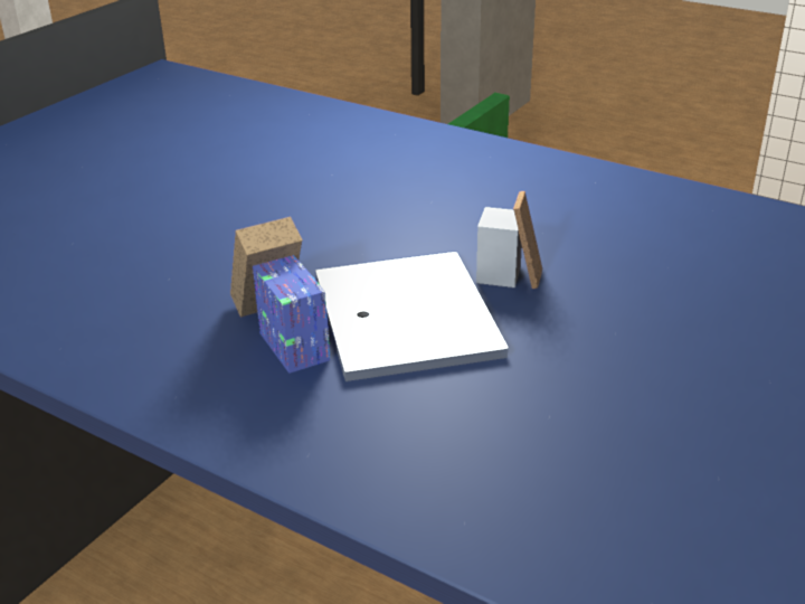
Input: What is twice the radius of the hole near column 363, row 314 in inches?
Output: 0.6 inches.
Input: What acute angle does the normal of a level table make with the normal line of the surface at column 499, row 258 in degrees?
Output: 90 deg.
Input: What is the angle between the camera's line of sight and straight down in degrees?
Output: 57 deg.
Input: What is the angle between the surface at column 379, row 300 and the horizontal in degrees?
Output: 0 deg.
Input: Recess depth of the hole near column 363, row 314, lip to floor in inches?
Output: 0.3 inches.
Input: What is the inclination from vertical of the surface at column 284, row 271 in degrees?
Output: 90 deg.
